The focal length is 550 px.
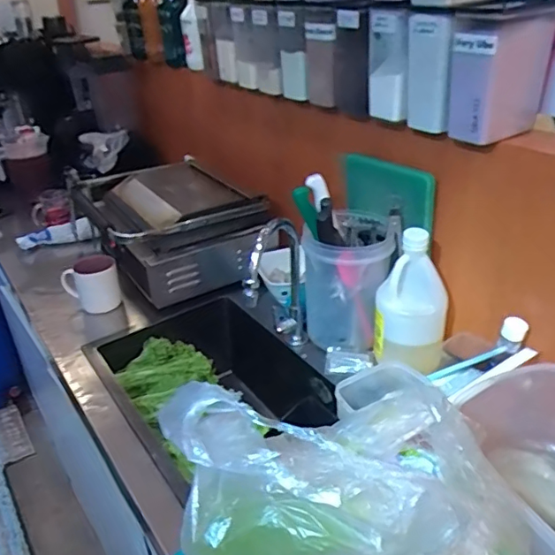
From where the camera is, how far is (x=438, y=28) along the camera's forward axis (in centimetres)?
75.9

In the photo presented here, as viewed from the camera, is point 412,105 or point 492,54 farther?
point 412,105

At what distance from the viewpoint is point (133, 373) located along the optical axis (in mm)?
1056

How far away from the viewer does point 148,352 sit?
1082 millimetres

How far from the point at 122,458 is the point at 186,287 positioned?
13.95 inches

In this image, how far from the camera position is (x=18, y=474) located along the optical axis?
1.71 metres

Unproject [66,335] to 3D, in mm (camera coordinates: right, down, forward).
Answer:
(-423, 116, 1096)

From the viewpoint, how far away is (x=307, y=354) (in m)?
1.02

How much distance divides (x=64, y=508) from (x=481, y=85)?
5.204 ft

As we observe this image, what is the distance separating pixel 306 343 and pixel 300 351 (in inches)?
1.08

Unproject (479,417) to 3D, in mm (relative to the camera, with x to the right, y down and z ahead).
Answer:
(310, 215, 837)

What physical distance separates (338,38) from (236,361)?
0.69 m

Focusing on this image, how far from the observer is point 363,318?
3.129ft

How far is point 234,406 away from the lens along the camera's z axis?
16.06 inches

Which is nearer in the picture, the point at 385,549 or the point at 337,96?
the point at 385,549

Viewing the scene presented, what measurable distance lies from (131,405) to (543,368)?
2.169 feet

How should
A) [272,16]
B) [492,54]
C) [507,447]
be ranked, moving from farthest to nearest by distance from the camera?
[272,16] > [507,447] > [492,54]

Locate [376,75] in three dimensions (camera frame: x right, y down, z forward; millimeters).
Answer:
(165, -335, 904)

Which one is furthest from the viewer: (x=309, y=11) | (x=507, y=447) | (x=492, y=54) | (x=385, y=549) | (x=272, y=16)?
(x=272, y=16)

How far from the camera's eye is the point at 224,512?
40.8cm

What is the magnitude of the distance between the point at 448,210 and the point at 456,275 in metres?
0.11

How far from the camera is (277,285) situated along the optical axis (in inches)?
43.28

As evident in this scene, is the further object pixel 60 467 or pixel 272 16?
pixel 60 467
